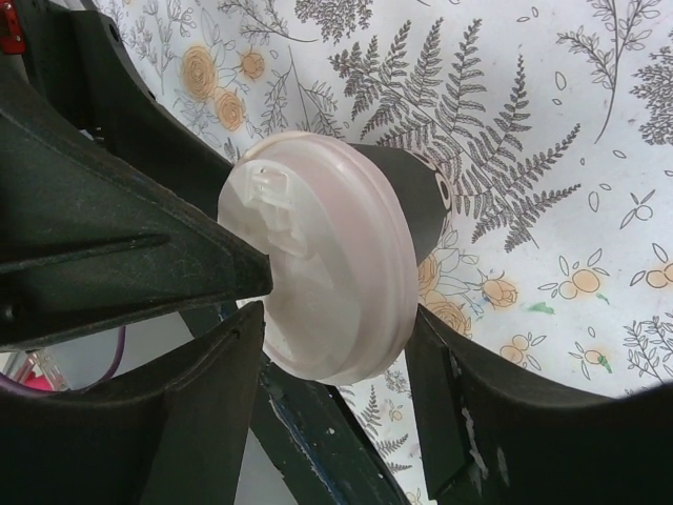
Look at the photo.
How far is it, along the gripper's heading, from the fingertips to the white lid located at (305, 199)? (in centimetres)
1.1
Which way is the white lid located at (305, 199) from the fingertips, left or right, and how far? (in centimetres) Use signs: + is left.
0.8
